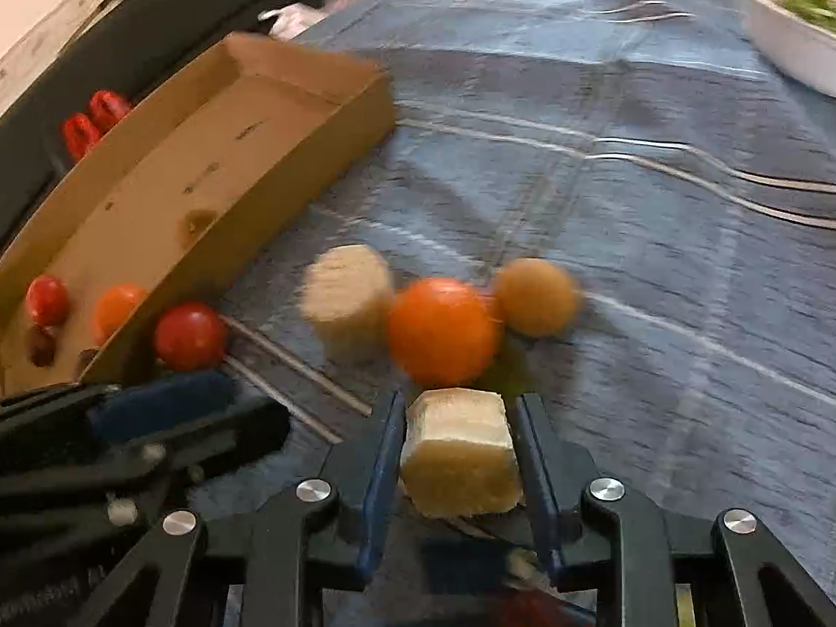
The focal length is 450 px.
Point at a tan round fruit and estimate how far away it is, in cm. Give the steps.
Position in the image: (539, 298)
Edge pixels: (525, 258), (552, 334)
Apparent size = √((552 - 525)² + (334 - 258)²) = 81 px
Real size ≈ 2.6 cm
Depth = focal length · real size / apparent size = 450 · 2.6 / 81 = 14.4 cm
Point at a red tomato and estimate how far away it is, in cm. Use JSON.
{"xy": [188, 335], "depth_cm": 15.7}
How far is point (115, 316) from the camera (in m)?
0.159
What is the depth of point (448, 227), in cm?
18.6
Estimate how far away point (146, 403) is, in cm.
12.9
